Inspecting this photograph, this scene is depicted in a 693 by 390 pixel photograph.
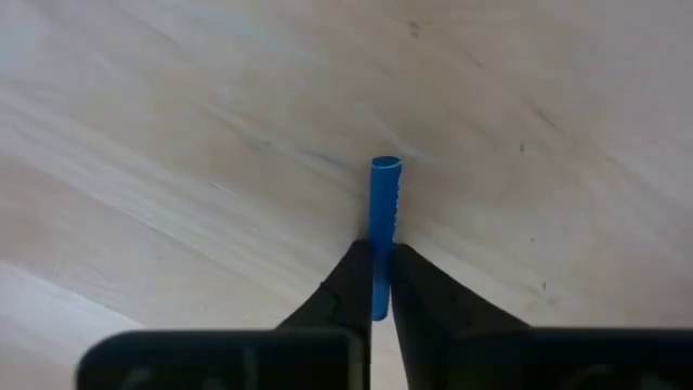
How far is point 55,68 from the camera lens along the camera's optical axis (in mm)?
81

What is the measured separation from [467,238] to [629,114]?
43 mm

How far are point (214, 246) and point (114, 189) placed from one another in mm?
30

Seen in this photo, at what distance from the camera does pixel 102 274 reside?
10.6 centimetres

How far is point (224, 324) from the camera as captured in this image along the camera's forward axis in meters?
0.11

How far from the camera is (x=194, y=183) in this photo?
90 mm

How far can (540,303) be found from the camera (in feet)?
0.31

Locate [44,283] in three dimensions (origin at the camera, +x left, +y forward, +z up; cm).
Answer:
(9.7, 11.1, -2.7)

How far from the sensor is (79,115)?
0.09 meters

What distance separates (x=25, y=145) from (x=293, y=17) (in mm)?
79

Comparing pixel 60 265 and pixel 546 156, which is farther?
pixel 60 265

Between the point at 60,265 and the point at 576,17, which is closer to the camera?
the point at 576,17

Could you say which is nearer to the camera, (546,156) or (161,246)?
(546,156)

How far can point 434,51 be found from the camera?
71 millimetres

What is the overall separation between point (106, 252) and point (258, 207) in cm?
5.1

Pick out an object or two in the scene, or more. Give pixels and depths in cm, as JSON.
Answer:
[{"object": "blue crayon", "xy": [384, 221], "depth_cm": 9.0}]

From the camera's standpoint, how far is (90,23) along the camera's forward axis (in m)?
0.07

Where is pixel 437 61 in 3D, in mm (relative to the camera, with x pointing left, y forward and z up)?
(-18, 71, 28)
